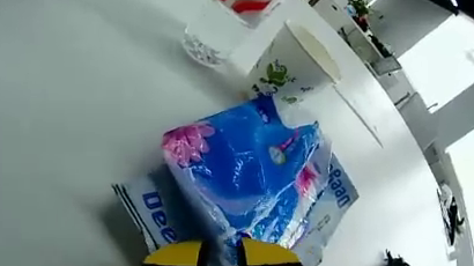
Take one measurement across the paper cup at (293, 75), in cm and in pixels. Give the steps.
True size ≈ 5.5 cm
Edges: (267, 48), (311, 93)
Apparent size = √((311 - 267)² + (93 - 48)²) = 63 px
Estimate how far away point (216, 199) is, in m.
0.124
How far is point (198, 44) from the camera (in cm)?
21.2
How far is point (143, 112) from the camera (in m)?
0.164
